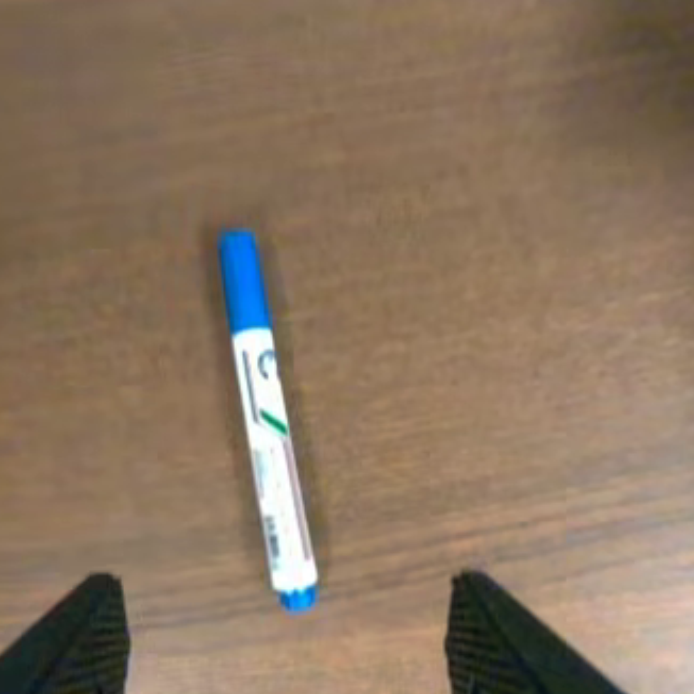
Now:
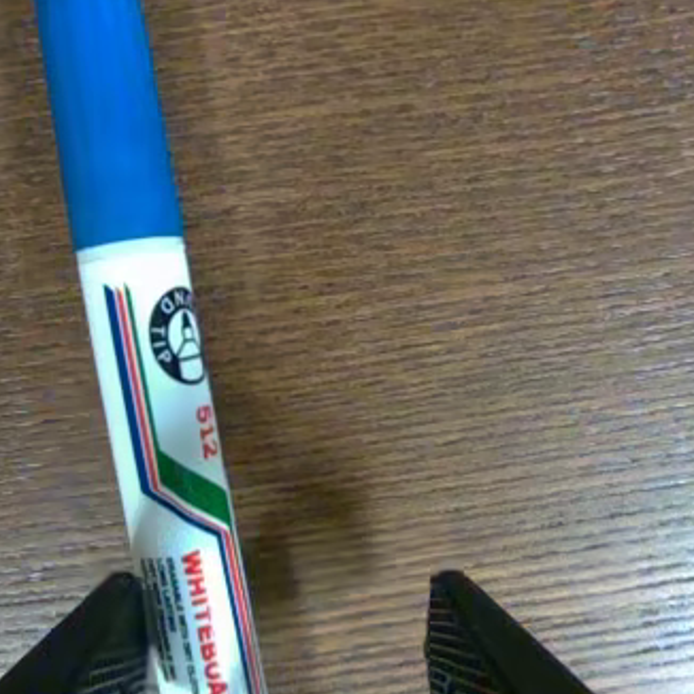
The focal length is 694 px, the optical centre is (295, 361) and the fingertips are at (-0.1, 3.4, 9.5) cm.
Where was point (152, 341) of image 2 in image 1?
[258, 367]
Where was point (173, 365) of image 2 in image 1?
[265, 375]
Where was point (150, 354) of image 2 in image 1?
[259, 371]
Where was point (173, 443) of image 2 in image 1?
[267, 403]
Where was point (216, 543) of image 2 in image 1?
[281, 444]
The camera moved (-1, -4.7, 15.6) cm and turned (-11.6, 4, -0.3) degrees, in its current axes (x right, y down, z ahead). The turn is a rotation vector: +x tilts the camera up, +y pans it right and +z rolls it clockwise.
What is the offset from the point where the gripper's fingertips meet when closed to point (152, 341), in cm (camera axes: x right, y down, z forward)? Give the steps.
In image 1: (258, 367)
Lens distortion: small
Corrected for the turn = (258, 367) rotated by (11.6, -4, 0.3) degrees = (208, 224)
Parallax in y = 224 - 341 = -117 px
Pixels from centre = 224 - 361 = -137 px
Depth = (focal length * move down - pixels from centre * move ahead) / parallax = (694 * (-4.7) - (-137) * 15.6) / (-117) = (-3261.8 - (-2137.2)) / (-117) = -1124.6 / (-117) = 9.6 cm
Right of the camera = (x - centre x) * depth / focal length = (152 - 295) * 9.6 / 694 = -2.0 cm
Down from the camera = (y - centre y) * depth / focal length = (341 - 361) * 9.6 / 694 = -0.3 cm
Offset = (right, down, depth) - fingertips = (-2.0, -0.3, 9.6) - (-0.1, 3.4, 9.5) = (-1.9, -3.7, 0.1) cm
If I closed now, would that point be between the fingertips? no
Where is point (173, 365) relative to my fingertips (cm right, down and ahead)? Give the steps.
In image 1: (265, 375)
Lens distortion: small
Corrected for the turn = (265, 375) rotated by (11.6, -4, 0.3) degrees = (215, 232)
Parallax in y = 232 - 365 = -133 px
Pixels from centre = 232 - 361 = -129 px
Depth = (focal length * move down - pixels from centre * move ahead) / parallax = (694 * (-4.7) - (-129) * 15.6) / (-133) = (-3261.8 - (-2012.4)) / (-133) = -1249.4 / (-133) = 9.4 cm
Right of the camera = (x - centre x) * depth / focal length = (173 - 295) * 9.4 / 694 = -1.7 cm
Down from the camera = (y - centre y) * depth / focal length = (365 - 361) * 9.4 / 694 = 0.1 cm
Offset = (right, down, depth) - fingertips = (-1.7, 0.1, 9.4) - (-0.1, 3.4, 9.5) = (-1.6, -3.3, -0.1) cm
If I closed now, would that point be between the fingertips? no
